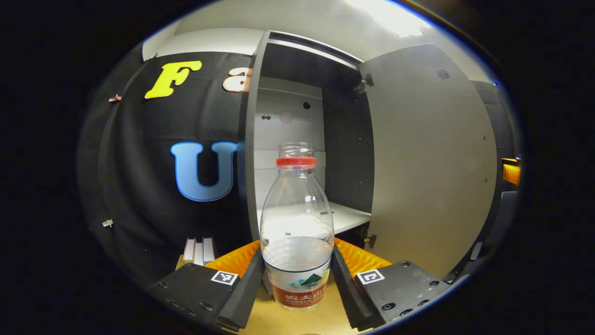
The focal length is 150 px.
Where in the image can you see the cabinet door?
(432, 158)

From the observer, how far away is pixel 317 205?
0.344 ft

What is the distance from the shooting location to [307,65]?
1.314ft

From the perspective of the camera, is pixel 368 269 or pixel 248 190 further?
pixel 248 190

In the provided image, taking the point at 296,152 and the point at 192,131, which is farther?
the point at 192,131

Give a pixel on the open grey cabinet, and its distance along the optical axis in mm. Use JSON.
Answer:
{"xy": [288, 139], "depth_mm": 586}

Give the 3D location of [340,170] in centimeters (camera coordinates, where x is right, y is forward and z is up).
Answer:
(18.0, 58.2, -0.2)

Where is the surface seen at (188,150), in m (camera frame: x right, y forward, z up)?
(-0.489, 0.552, 0.097)

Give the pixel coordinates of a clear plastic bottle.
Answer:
(297, 218)

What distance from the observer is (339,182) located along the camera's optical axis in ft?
1.930

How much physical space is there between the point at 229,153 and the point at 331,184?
497 mm

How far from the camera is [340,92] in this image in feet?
1.746

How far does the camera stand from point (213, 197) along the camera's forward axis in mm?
611

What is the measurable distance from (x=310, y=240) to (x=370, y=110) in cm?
48.0

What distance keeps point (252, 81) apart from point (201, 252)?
516 mm

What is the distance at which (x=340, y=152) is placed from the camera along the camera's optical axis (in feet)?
1.876

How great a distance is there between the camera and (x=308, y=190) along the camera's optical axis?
106mm

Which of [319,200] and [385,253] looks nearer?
[319,200]

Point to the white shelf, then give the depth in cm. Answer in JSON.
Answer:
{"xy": [346, 216], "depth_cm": 43.8}

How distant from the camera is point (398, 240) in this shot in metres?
0.311

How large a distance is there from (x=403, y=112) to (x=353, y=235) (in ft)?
1.653
